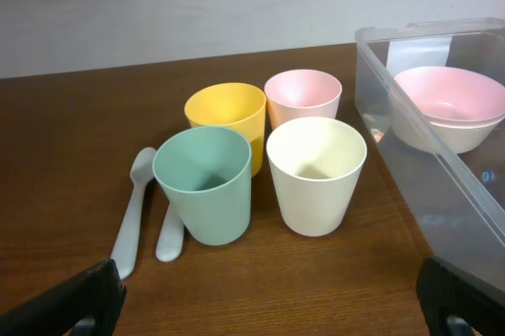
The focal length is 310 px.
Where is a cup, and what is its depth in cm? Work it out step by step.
Pixel: (315, 148)
Edges: (288, 226), (327, 118)
Apparent span = sqrt((327 - 288)^2 + (226 - 118)^2) = 115 px
Real span ≈ 9.9 cm
Depth = focal length * real span / apparent span = 310 * 9.9 / 115 = 26.7 cm
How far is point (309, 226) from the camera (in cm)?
26.1
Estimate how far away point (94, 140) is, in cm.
40.7
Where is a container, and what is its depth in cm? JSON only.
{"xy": [495, 213], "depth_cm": 17.2}
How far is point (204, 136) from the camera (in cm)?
26.5
